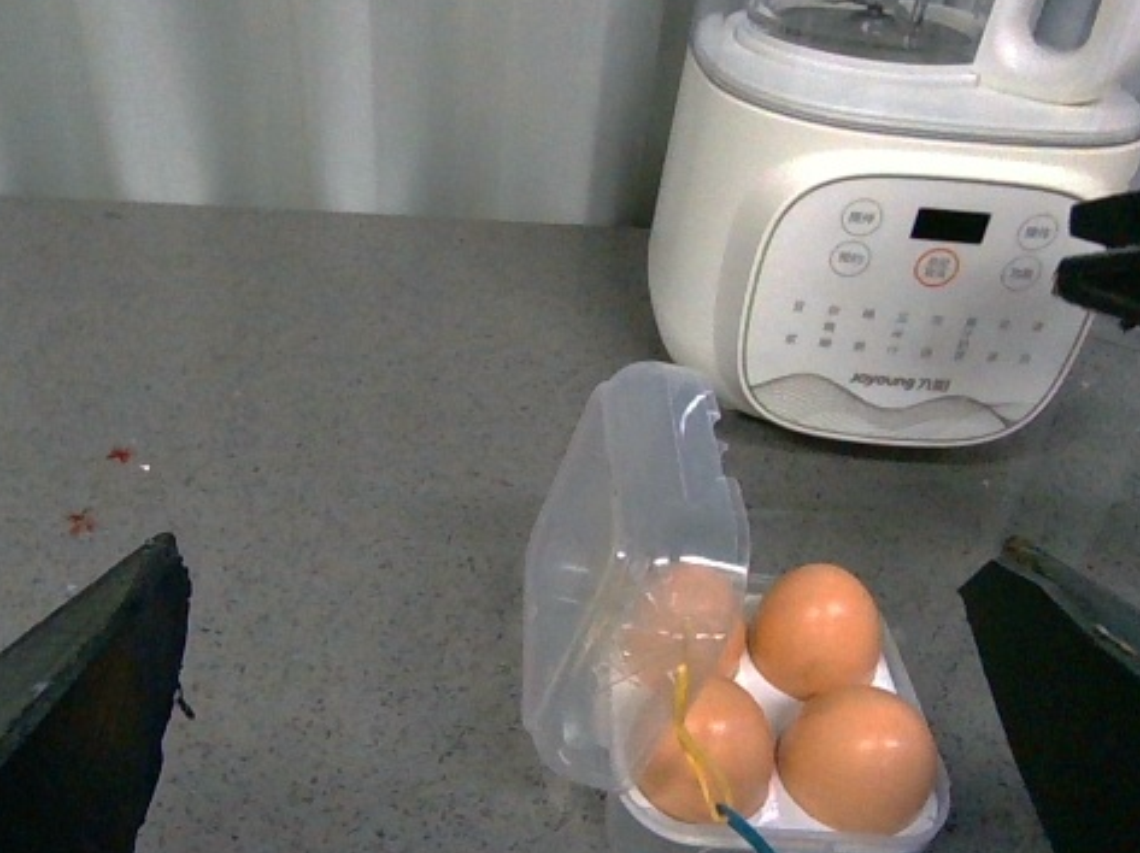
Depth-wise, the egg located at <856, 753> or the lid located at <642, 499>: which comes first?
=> lid
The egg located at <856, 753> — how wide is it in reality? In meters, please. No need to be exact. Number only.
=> 0.04
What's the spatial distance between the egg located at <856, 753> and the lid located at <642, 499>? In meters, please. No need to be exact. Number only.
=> 0.11
